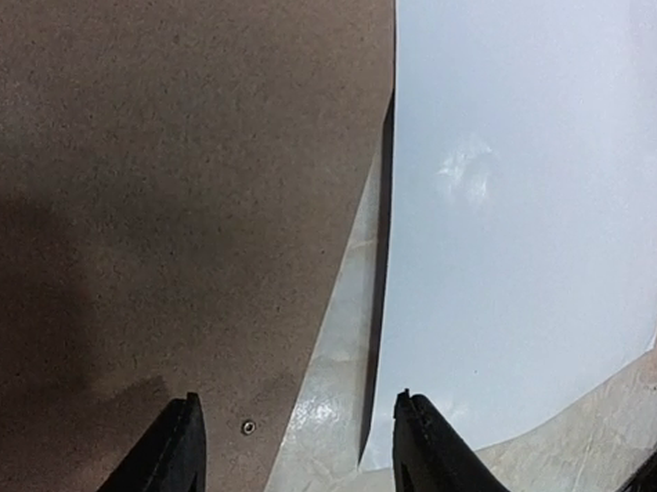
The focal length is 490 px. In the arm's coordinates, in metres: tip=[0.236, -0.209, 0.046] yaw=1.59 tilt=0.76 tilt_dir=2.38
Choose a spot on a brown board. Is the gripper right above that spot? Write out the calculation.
Brown board: pixel (119, 58)
Going straight down, the gripper lands at: (221, 372)
Offset right in the image: about -0.027 m
Offset up in the image: about 0.083 m
Image right, in the arm's axes = (cos(yaw), sin(yaw)) = (cos(1.59), sin(1.59)) = (-0.019, 1.000)
Image up, in the arm's axes = (-sin(yaw), cos(yaw)) = (-1.000, -0.019)
Move = offset right * image right + offset up * image up = -0.027 * (-0.019, 1.000) + 0.083 * (-1.000, -0.019) = (-0.082, -0.029) m
Goal = tip + move = (0.236, -0.209) + (-0.082, -0.029) = (0.154, -0.238) m
Length of the move = sqrt((-0.082)^2 + (-0.029)^2) = 0.087 m
Lined up (within 0.02 m)? 0.087 >= 0.02, so no
